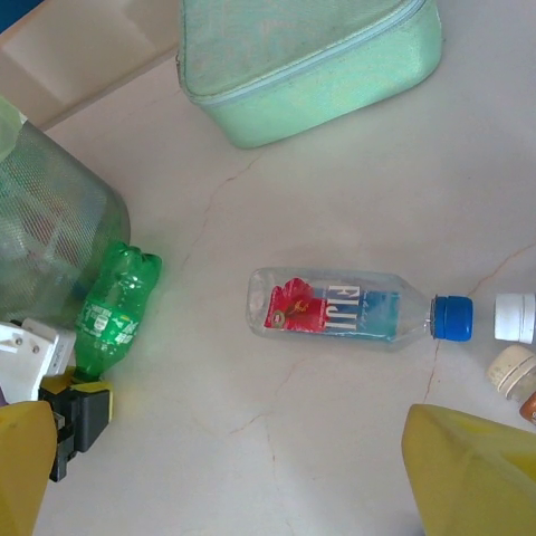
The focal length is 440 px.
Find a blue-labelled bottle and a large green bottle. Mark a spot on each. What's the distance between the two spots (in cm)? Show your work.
Blue-labelled bottle: pixel (353, 306), depth ~ 31.0 cm
Large green bottle: pixel (112, 312), depth ~ 42.2 cm
Difference across the image ~ 19.9 cm
Depth difference = 42.2 - 31.0 = 11.2 cm
Total distance = sqrt(difference across the image**2 + depth difference**2) = sqrt(19.9**2 + 11.2**2) = 22.8 cm
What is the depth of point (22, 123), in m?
0.388
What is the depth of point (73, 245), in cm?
44.2
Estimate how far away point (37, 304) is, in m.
0.443
